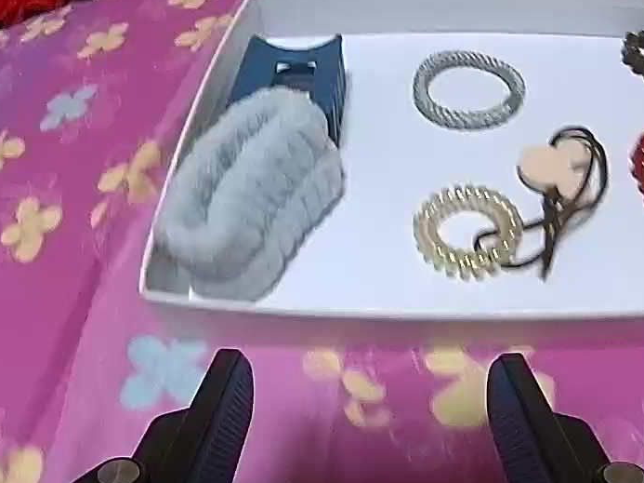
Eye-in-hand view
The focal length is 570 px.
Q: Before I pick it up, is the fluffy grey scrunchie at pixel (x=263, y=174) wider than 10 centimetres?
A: no
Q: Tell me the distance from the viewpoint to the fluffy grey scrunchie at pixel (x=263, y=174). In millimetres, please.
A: 199 millimetres
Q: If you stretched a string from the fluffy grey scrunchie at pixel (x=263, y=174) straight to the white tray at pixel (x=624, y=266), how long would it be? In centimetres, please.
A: 14.4 centimetres
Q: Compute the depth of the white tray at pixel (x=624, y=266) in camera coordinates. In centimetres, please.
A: 21.2 centimetres
